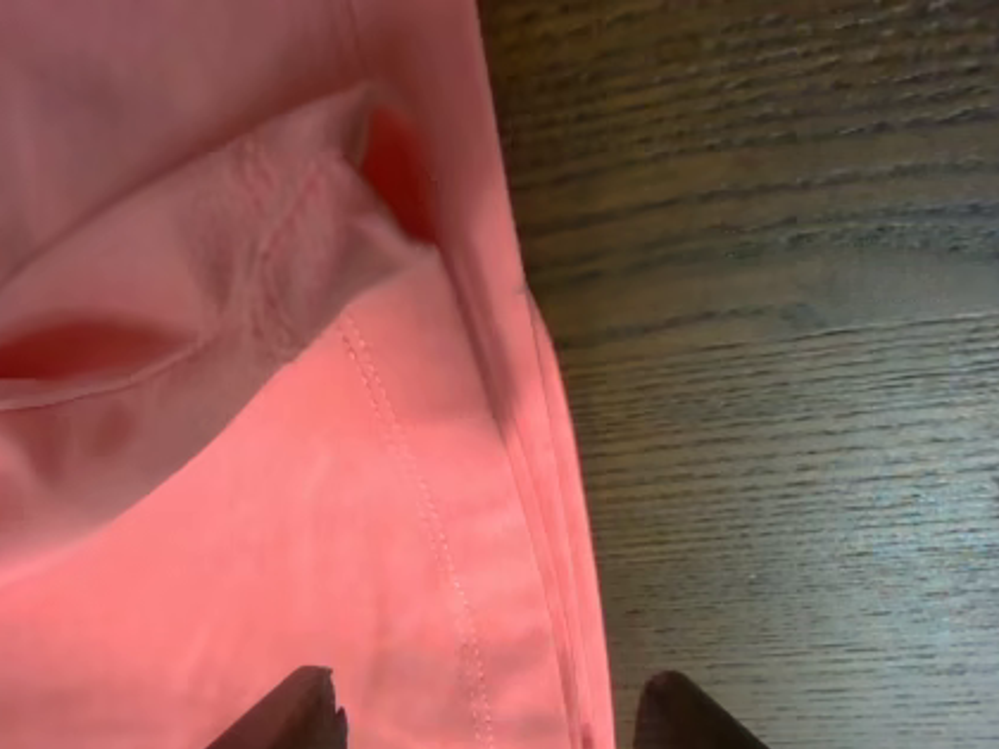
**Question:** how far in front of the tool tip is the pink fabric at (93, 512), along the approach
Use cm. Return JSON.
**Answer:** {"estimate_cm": 5.4}

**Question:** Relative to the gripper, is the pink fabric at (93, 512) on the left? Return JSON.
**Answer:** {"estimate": true}

